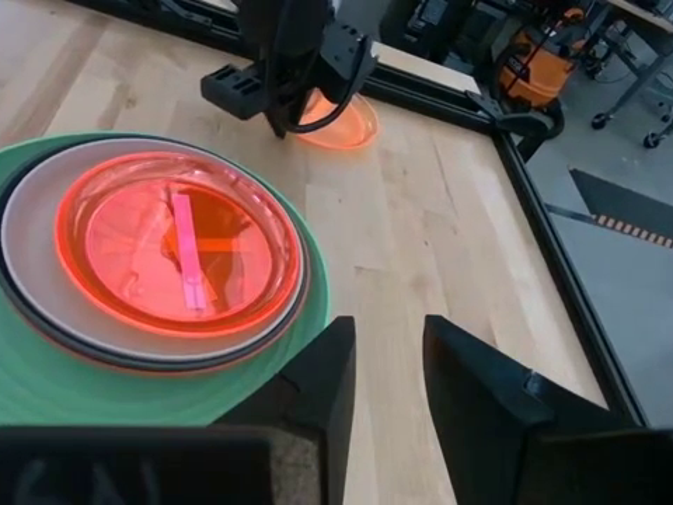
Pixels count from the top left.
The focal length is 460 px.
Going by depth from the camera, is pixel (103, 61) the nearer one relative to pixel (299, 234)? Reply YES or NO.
NO.
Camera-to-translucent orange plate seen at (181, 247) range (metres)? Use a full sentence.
The translucent orange plate seen at (181, 247) lies at roughly 0.309 meters from the camera.
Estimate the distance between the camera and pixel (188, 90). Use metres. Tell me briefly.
Pixel (188, 90) has a depth from the camera of 0.489 meters.
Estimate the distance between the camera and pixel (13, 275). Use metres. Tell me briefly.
Looking through the camera, pixel (13, 275) is about 0.234 meters away.
